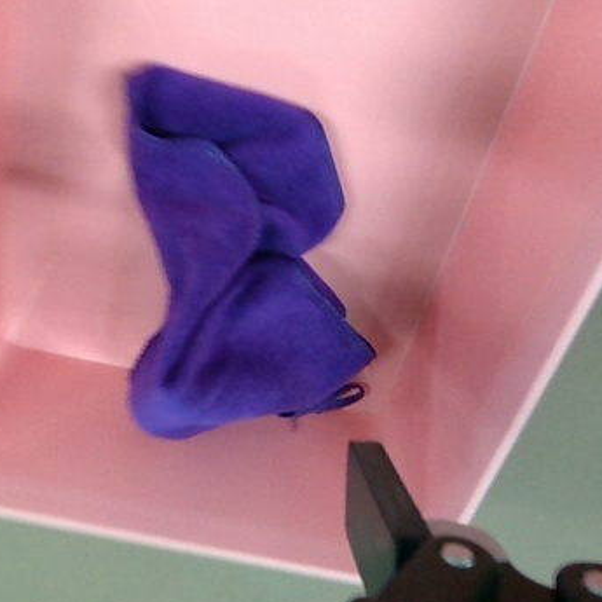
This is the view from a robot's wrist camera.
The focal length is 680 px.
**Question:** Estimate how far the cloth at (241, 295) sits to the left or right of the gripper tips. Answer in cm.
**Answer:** right by 3.0

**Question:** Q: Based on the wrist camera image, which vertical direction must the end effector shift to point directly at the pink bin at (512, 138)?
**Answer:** up

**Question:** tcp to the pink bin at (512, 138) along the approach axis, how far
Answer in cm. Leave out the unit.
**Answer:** 13.8

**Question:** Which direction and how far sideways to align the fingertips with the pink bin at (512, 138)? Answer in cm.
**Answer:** right by 14.8

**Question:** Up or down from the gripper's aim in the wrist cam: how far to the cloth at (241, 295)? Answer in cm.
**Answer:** up by 0.5

